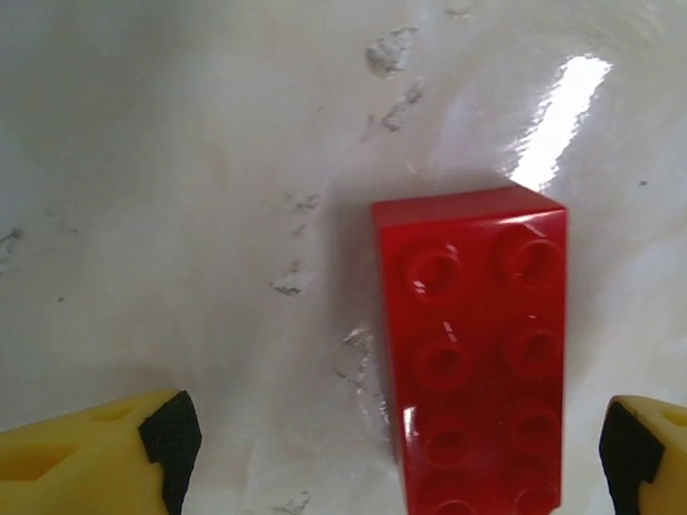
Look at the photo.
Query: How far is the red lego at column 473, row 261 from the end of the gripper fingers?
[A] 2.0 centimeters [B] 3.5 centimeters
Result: [B] 3.5 centimeters
